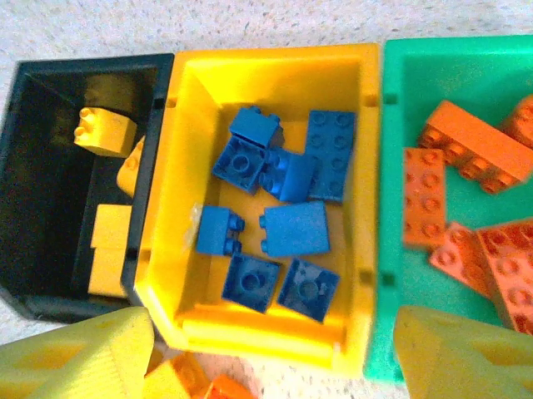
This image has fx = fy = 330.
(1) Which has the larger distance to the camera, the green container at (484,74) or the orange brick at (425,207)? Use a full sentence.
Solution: Depth comparison of the green container at (484,74) and the orange brick at (425,207): the farther is the orange brick.
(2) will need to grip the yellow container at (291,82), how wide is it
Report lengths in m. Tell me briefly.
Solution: For the yellow container at (291,82), the width is 0.119 meters.
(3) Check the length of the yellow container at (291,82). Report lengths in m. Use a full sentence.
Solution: Judging from the image, the yellow container at (291,82) is about 0.177 meters long.
